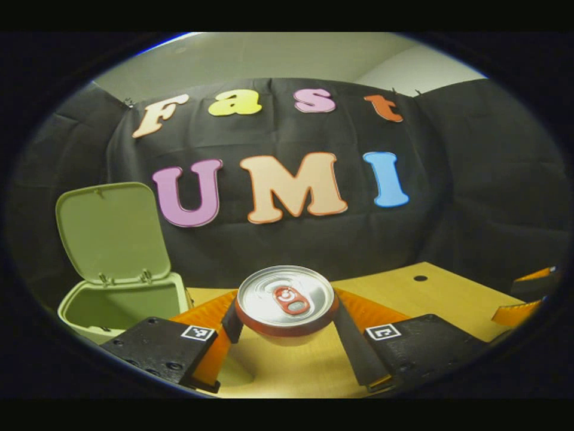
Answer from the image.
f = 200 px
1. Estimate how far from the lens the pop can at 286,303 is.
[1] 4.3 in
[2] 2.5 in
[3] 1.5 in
1
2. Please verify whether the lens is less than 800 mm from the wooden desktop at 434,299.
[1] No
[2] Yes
2
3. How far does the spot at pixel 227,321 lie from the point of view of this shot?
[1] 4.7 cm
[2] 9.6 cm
2
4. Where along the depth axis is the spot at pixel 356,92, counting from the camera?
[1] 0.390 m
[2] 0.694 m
2
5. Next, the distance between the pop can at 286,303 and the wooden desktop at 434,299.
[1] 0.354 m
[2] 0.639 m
2
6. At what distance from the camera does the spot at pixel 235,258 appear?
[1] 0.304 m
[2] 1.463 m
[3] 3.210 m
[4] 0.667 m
4
